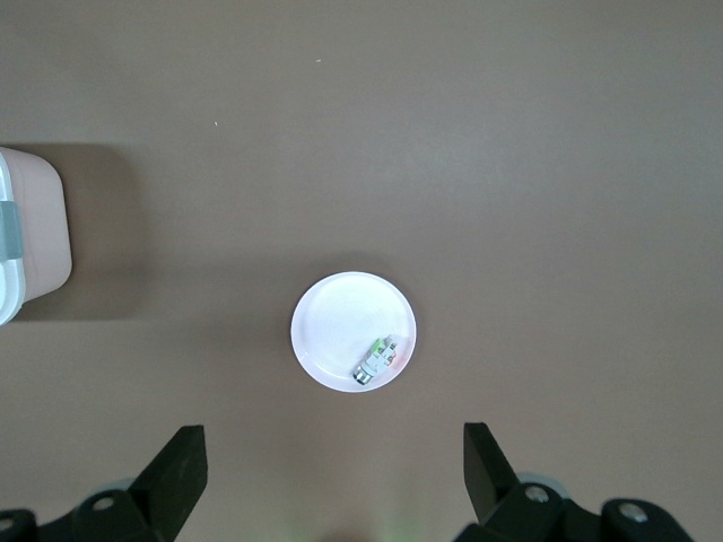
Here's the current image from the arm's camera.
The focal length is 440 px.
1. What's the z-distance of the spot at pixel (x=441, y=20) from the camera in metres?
0.590
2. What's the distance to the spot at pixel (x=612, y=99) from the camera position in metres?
0.608
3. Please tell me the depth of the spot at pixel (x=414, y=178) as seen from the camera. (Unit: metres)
0.625
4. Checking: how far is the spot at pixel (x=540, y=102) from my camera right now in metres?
0.609
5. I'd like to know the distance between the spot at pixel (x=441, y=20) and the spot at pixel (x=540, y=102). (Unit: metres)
0.177
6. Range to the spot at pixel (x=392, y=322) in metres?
0.654
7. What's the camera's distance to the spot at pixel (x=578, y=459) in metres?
0.699
